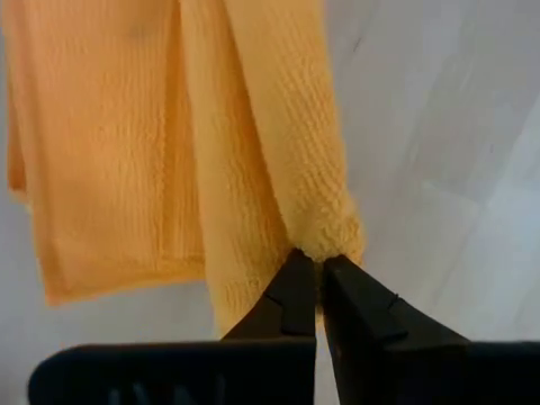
Operator: Check if point x=390, y=142 is closer to camera than point x=95, y=381.
Robot: no
Operator: Using depth, how far is point x=390, y=142 from point x=493, y=87?
Robot: 48 mm
Operator: Report the depth value at point x=493, y=87.
Robot: 141 mm
Operator: Which is nearest the camera out of point x=239, y=48 and point x=210, y=351?
Robot: point x=210, y=351
Operator: Who is nearer to the camera, point x=192, y=198 or point x=343, y=386?
Robot: point x=343, y=386
Operator: Point x=210, y=351 from point x=95, y=381, distance?
Robot: 13 mm
